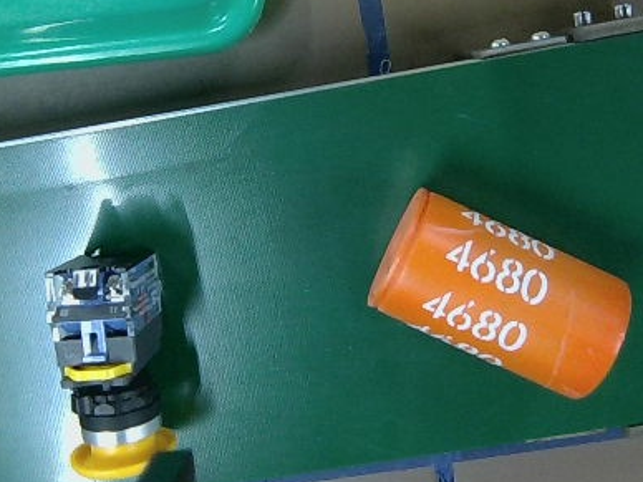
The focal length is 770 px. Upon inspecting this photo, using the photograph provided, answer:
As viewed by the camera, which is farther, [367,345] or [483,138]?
[367,345]

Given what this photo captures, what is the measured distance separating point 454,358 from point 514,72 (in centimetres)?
11.1

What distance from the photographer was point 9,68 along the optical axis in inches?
12.83

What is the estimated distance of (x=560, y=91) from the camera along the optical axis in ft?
0.879

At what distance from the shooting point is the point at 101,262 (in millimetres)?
282

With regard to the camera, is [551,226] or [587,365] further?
[551,226]

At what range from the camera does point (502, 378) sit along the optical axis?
0.297m

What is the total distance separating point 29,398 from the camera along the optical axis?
12.46 inches

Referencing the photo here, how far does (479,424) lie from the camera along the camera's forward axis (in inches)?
11.91

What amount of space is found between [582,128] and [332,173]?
9.2 centimetres

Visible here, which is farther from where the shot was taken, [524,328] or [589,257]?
[589,257]

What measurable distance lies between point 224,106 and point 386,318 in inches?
3.94

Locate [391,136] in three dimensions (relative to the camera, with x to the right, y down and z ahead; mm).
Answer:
(26, -38, 277)

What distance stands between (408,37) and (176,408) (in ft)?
0.601

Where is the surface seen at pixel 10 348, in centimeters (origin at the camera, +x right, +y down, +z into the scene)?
(-12.1, 4.2, 31.2)

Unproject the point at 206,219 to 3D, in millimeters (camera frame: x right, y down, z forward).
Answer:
(-43, -8, 292)

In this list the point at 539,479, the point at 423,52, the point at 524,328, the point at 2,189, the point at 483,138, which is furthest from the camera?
the point at 539,479

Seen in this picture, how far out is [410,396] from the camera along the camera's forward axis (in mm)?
303

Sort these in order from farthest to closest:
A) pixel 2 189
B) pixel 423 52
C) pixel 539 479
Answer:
1. pixel 539 479
2. pixel 423 52
3. pixel 2 189

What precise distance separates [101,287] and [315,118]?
0.313ft

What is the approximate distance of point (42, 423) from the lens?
0.319 m

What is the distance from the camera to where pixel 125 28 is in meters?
0.329

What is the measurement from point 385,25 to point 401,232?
0.113m
